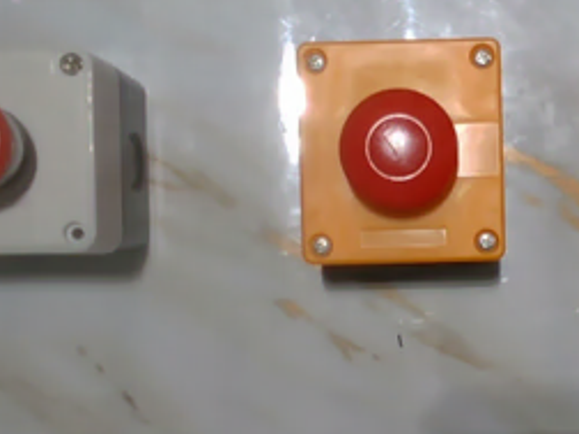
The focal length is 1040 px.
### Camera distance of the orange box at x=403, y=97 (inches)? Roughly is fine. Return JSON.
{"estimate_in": 13}

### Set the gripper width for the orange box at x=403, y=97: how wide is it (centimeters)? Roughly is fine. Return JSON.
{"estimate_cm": 7}

